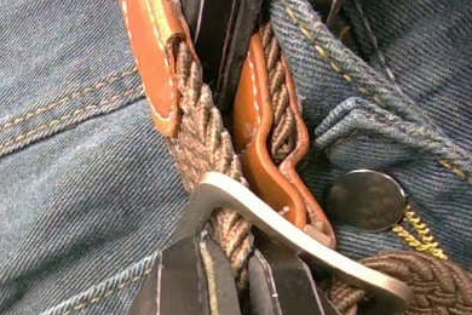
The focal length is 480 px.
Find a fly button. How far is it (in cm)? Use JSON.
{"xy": [366, 200], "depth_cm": 9.3}
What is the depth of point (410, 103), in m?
0.09
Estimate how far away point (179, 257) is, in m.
0.08
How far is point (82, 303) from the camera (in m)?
0.11
